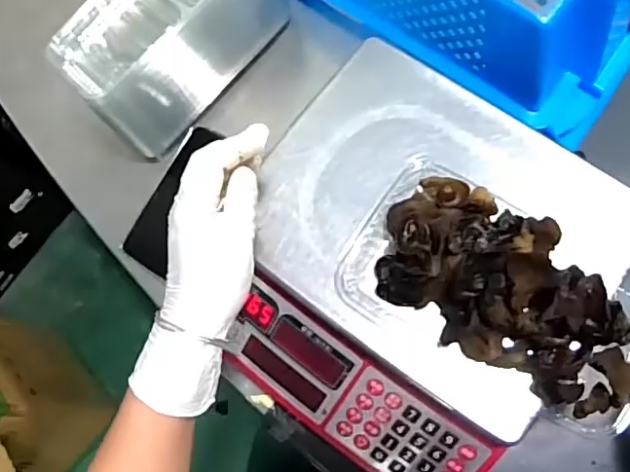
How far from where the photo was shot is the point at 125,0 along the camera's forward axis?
22.90 inches

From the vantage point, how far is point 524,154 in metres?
0.45

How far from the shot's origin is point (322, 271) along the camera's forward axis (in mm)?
455

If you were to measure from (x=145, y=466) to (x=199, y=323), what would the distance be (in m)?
0.11

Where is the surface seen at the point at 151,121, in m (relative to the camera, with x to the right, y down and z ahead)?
(-0.169, -0.114, 0.591)

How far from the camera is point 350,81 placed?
50.0 cm

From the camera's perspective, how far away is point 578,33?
45.9 centimetres

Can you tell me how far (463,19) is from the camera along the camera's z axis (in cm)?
49.7

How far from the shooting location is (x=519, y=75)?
49.6 cm

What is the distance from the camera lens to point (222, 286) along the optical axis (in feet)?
1.18

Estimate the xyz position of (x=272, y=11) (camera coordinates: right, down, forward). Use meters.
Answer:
(-0.046, -0.232, 0.593)

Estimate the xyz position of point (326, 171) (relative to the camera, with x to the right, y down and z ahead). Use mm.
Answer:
(10, -51, 477)

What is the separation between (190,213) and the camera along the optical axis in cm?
36.3
